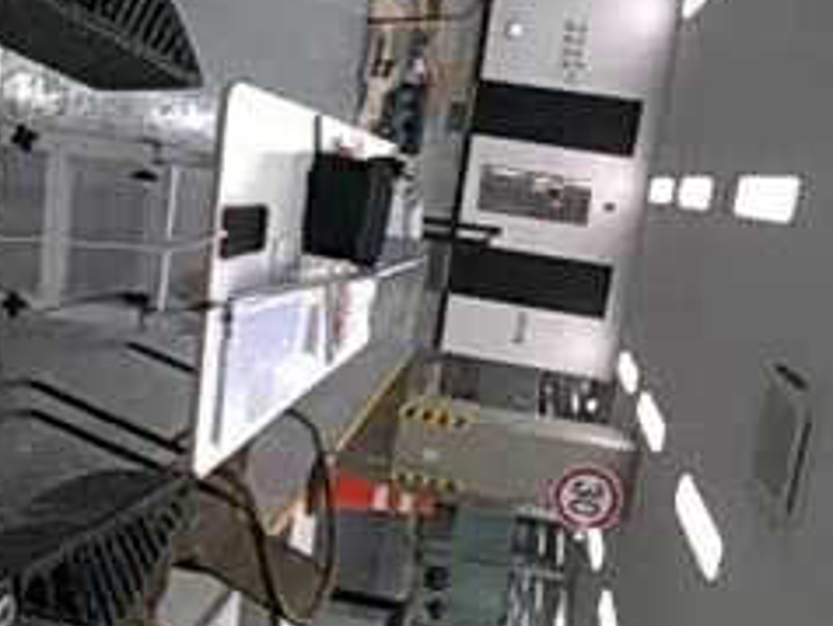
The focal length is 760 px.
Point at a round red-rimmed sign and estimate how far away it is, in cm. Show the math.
Position in the image: (586, 491)
Opposite edges: (554, 498), (621, 498)
Size in pixels = 621 − 554 = 67 px
True size ≈ 46.9 cm
Depth = focal length × true size / size in pixels = 760 × 46.9 / 67 = 532.0 cm
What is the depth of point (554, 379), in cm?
924.0
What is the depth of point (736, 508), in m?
4.633
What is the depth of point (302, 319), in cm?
154.6
